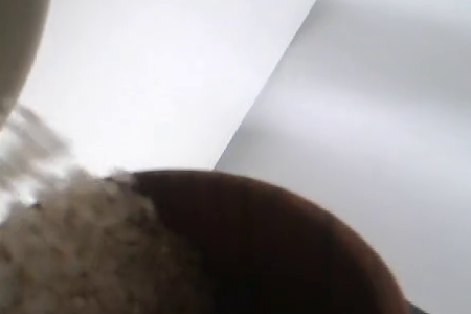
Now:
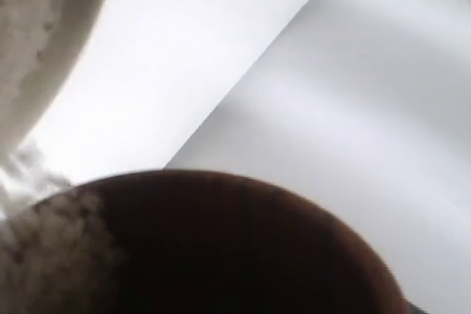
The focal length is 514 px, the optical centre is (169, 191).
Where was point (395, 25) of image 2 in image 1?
[408, 11]
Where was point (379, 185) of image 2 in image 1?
[429, 176]
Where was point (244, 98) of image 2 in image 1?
[266, 114]
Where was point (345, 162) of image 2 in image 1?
[387, 158]
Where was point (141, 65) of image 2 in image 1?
[148, 82]
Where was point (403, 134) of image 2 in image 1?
[443, 118]
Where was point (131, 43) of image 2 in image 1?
[132, 57]
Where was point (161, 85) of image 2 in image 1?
[175, 104]
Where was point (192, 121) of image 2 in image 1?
[216, 144]
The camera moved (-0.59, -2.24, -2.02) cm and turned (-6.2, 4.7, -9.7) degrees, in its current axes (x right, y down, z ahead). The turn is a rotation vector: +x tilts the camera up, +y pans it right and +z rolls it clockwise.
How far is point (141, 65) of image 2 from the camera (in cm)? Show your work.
Same point in image 1: (148, 82)
Lens distortion: small
With the camera's turn undone = (148, 82) rotated by (6.2, -4.7, 9.7) degrees = (129, 16)
Disparity in y = 16 - 65 = -49 px
Pixels from centre = 16 - 191 = -175 px
Depth = (focal length * move down - pixels from centre * move ahead) / disparity = (514 * (-2.24) - (-175) * (-2.02)) / (-49) = (-1151.36 - 353.5) / (-49) = -1504.86 / (-49) = 30.7 cm
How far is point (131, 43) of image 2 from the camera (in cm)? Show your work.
Same point in image 1: (132, 57)
Lens distortion: small
With the camera's turn undone = (132, 57) rotated by (6.2, -4.7, 9.7) degrees = (116, -14)
Disparity in y = -14 - 43 = -57 px
Pixels from centre = -14 - 191 = -205 px
Depth = (focal length * move down - pixels from centre * move ahead) / disparity = (514 * (-2.24) - (-205) * (-2.02)) / (-57) = (-1151.36 - 414.1) / (-57) = -1565.46 / (-57) = 27.5 cm
